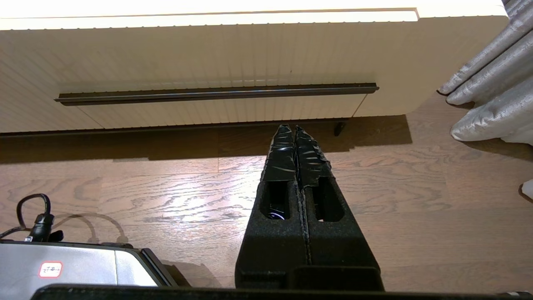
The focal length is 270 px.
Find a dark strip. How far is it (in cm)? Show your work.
Location: (347, 88)
Edge pixels: (55, 100), (378, 87)
Size in pixels = sqrt((378 - 55)**2 + (100 - 87)**2) = 323 px
Physical size ~ 59.1 cm
Distance from the camera = focal length * physical size / size in pixels = 270 * 59.1 / 323 = 49.4 cm
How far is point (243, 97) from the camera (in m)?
0.52
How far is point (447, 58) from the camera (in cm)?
45.4
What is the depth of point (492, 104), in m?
0.68
